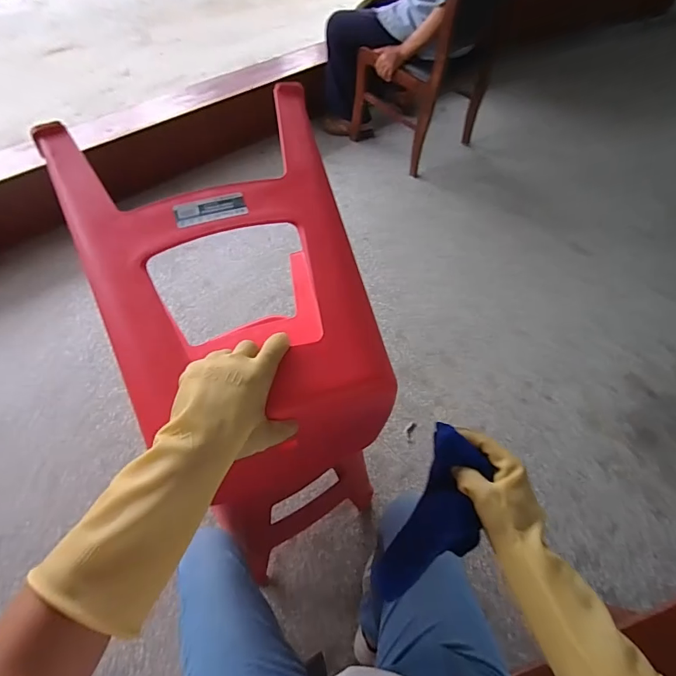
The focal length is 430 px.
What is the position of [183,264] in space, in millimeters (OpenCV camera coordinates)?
(-619, -292, 1704)

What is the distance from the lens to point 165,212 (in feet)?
1.68

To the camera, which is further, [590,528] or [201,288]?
[201,288]

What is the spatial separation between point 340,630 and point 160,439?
0.97 metres

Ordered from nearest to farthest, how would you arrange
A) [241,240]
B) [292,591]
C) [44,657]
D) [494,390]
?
[44,657], [292,591], [494,390], [241,240]

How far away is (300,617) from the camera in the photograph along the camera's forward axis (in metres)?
1.06

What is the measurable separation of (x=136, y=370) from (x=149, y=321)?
5.4 centimetres

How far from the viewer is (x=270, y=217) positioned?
1.715 ft

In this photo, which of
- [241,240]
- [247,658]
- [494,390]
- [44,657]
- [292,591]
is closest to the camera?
[44,657]

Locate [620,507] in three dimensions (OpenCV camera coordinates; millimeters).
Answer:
(810, 486, 1223)

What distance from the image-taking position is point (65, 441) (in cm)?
132.7

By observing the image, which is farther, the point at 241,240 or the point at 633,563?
the point at 241,240

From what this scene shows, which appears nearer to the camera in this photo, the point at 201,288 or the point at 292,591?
the point at 292,591

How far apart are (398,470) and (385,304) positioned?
0.60m

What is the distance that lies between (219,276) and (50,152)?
1.14 metres

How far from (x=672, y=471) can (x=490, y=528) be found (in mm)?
1403

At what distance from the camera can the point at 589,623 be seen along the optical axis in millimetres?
375

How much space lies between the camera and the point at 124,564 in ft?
1.00

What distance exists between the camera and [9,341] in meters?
1.47

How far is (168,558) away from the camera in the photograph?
322 millimetres

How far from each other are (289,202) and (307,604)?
99.6 centimetres

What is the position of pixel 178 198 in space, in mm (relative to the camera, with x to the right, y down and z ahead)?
(-199, -175, 533)

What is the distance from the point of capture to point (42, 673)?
10.41 inches
